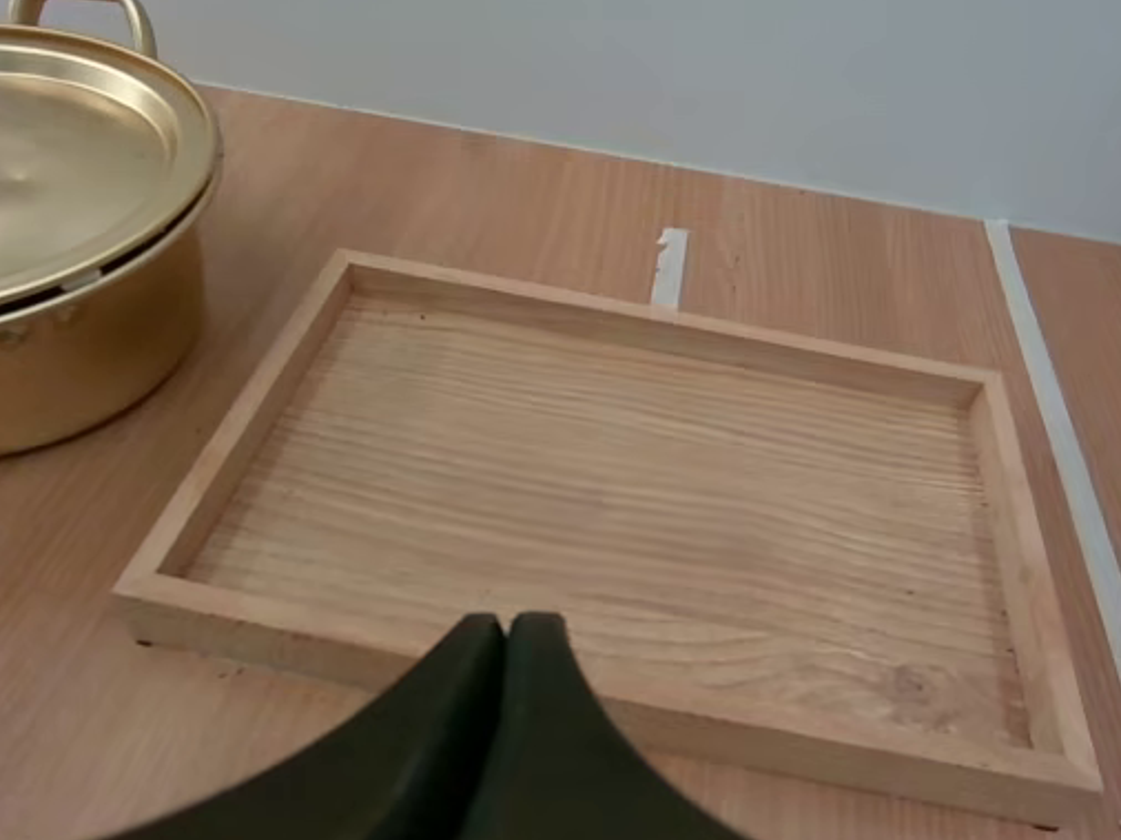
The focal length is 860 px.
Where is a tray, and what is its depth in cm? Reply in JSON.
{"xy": [628, 315], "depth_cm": 32.8}
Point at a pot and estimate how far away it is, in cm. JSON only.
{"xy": [27, 236], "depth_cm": 24.8}
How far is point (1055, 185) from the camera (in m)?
0.431
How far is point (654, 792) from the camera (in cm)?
7.0
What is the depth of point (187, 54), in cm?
45.1
